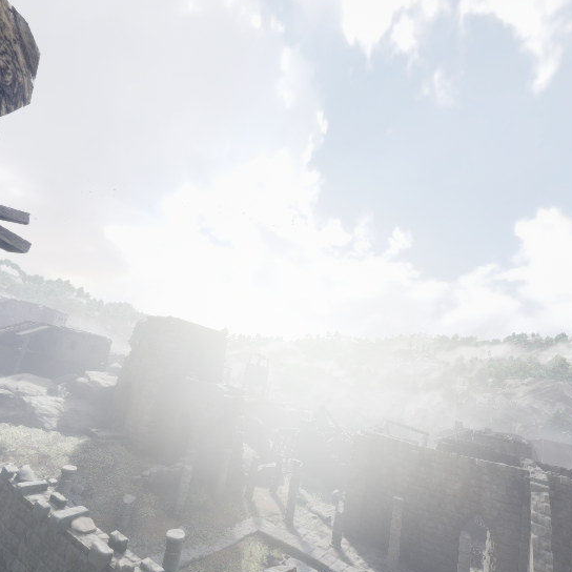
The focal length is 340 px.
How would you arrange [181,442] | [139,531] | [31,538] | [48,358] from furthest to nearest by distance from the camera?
[48,358] → [181,442] → [139,531] → [31,538]

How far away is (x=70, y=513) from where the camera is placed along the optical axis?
8.72 metres

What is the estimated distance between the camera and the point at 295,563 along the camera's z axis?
1782cm

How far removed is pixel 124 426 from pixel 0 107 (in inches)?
1218

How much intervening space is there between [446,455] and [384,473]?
4.22 meters

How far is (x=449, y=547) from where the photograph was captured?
63.9ft

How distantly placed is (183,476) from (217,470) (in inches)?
260

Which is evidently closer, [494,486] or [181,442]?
[494,486]

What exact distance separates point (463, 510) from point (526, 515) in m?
3.18

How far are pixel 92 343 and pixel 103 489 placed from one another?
74.5 ft

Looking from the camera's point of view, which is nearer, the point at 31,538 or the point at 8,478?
the point at 31,538

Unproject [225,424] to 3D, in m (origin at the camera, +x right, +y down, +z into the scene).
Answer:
(-4.92, 11.16, 26.65)

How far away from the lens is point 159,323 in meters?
28.8

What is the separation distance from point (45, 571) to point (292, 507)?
17153 mm

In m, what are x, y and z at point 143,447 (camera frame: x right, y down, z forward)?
(-10.86, 12.26, 24.94)

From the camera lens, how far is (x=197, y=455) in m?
23.1

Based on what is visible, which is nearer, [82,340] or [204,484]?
[204,484]

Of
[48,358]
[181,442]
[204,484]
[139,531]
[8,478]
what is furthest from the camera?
[48,358]

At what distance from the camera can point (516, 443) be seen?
154 feet

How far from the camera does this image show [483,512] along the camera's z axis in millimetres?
19208

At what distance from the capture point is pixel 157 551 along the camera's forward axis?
602 inches

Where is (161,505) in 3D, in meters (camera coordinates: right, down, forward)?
(-7.16, 12.55, 18.67)

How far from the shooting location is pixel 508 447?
4540cm
